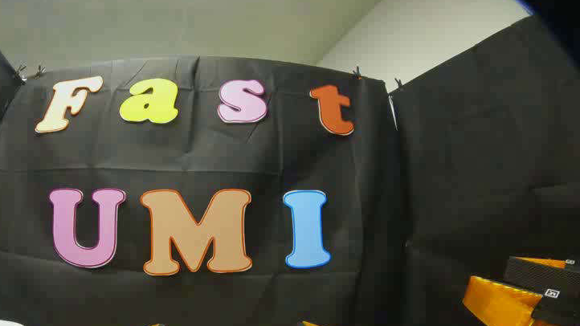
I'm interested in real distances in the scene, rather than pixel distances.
| straight-line distance the spot at pixel (56, 128) to the spot at pixel (116, 24) | 147.7 centimeters. |
| depth of the spot at pixel (137, 23) | 152.7 centimeters. |
| closer to viewer the spot at pixel (235, 19) vs the spot at pixel (56, 128) | The spot at pixel (56, 128). |
| the spot at pixel (178, 182) compared to the spot at pixel (417, 168), nearer | The spot at pixel (178, 182). |
| Euclidean the spot at pixel (417, 168)–the spot at pixel (137, 23) | 220.8 centimeters. |
